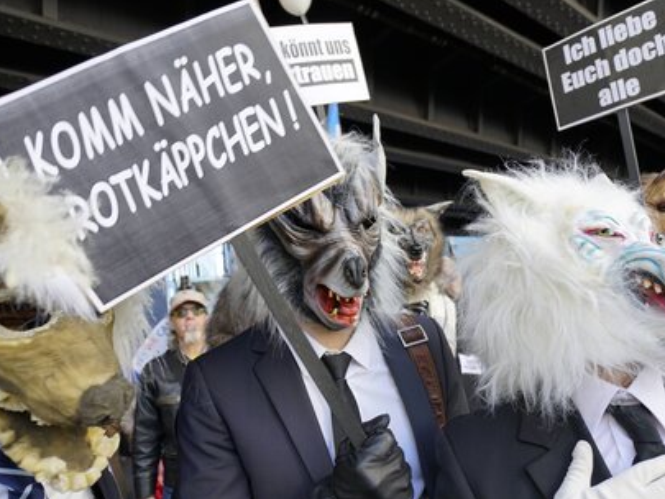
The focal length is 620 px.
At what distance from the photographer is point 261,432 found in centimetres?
167

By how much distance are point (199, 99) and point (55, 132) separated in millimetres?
318

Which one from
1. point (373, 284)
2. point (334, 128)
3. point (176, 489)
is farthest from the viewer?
point (334, 128)

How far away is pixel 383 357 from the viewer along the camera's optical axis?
6.30 feet

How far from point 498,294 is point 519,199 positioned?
10.9 inches

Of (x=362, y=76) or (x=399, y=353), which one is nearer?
(x=399, y=353)

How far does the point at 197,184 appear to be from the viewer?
1409 millimetres

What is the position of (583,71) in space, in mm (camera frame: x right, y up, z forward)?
(1305, 925, 3182)

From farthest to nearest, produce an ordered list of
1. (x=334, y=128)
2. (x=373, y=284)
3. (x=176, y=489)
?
(x=334, y=128) → (x=373, y=284) → (x=176, y=489)

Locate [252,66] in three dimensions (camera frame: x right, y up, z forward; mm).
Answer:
(-191, 436, 1500)

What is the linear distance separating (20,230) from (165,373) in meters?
2.55

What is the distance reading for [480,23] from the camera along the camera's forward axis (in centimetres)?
558

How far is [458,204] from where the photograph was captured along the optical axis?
190 centimetres

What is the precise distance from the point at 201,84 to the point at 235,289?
32.4 inches

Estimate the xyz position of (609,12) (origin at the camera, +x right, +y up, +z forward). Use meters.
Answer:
(3.14, 2.69, 6.93)

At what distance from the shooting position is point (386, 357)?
6.27ft

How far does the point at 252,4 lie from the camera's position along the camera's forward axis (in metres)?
1.47

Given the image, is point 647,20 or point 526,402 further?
point 647,20

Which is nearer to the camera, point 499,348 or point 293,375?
point 499,348

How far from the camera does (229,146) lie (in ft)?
4.77

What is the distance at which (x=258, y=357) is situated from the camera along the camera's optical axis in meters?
1.82

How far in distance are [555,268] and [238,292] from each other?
1056 millimetres

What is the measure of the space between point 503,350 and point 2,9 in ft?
12.4
